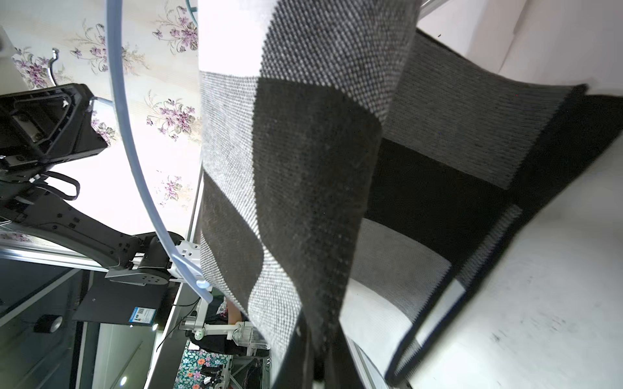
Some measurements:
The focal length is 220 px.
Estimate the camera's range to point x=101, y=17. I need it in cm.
approx. 59.8 cm

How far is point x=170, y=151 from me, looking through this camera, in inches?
approx. 27.5 in

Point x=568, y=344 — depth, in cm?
approx. 12.8 cm

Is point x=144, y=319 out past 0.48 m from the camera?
yes

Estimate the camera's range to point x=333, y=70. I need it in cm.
approx. 6.7 cm

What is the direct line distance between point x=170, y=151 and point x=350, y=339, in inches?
approx. 28.8 in

